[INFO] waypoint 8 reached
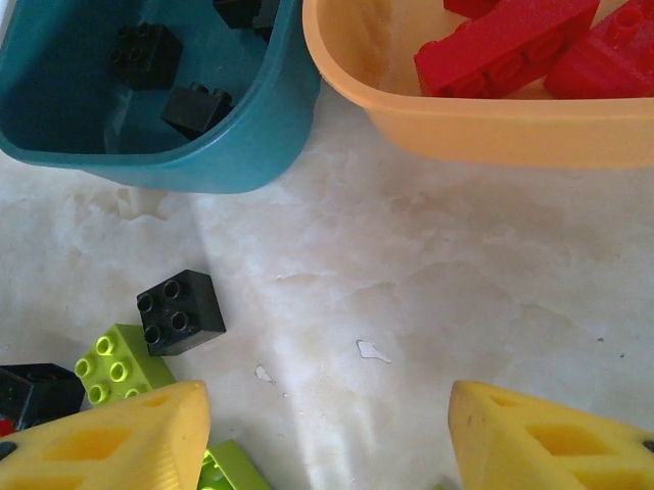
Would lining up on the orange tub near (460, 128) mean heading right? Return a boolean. true
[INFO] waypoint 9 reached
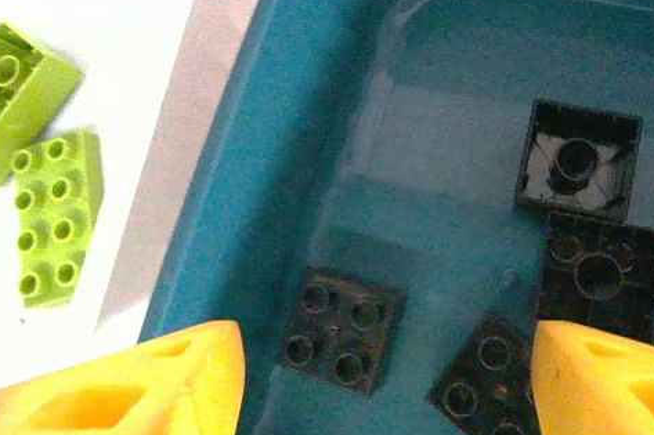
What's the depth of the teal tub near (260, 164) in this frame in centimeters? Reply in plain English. Around 15.6 cm.
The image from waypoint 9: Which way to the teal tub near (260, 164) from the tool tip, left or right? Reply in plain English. Hmm, left.
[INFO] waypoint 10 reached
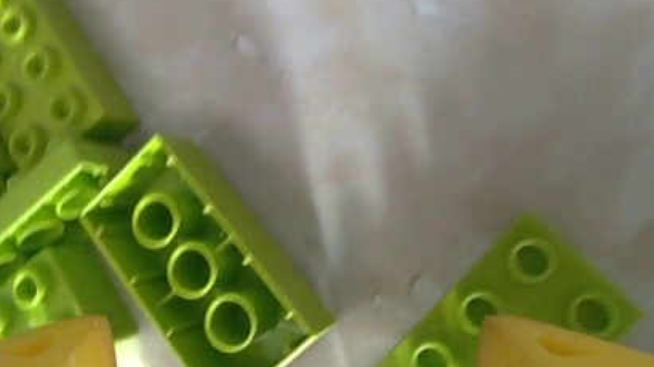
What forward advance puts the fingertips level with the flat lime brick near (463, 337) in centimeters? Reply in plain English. Estimated 3.6 cm.
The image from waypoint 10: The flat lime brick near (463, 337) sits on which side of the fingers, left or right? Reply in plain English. Hmm, right.
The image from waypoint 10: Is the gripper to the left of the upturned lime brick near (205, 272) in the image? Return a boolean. false
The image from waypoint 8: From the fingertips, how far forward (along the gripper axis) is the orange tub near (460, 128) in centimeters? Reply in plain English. About 6.3 cm, forward only.
